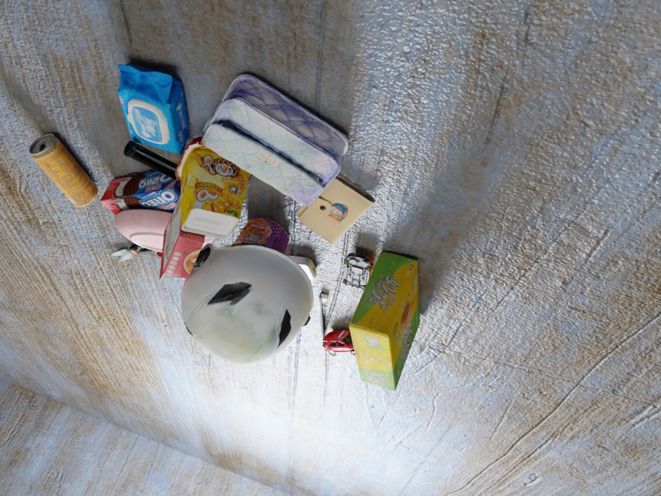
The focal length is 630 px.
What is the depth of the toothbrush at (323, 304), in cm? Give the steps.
Edges: (323, 289), (323, 336)
Real span across the view: about 9.9 cm
Span in the image = 336 - 289 = 47 px
Depth = focal length * real span / span in the image = 630 * 9.9 / 47 = 132.7 cm
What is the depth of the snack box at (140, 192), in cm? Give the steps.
Edges: (100, 198), (179, 194)
Real span across the view: about 14.4 cm
Span in the image = sqrt((179 - 100)^2 + (198 - 194)^2) = 79 px
Depth = focal length * real span / span in the image = 630 * 14.4 / 79 = 114.8 cm
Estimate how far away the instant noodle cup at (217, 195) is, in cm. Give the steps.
Edges: (201, 143), (201, 235)
Real span across the view: about 14.3 cm
Span in the image = 235 - 143 = 92 px
Depth = focal length * real span / span in the image = 630 * 14.3 / 92 = 97.9 cm
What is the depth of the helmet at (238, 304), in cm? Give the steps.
Edges: (181, 304), (313, 304)
Real span across the view: about 22.4 cm
Span in the image = 313 - 181 = 132 px
Depth = focal length * real span / span in the image = 630 * 22.4 / 132 = 106.9 cm
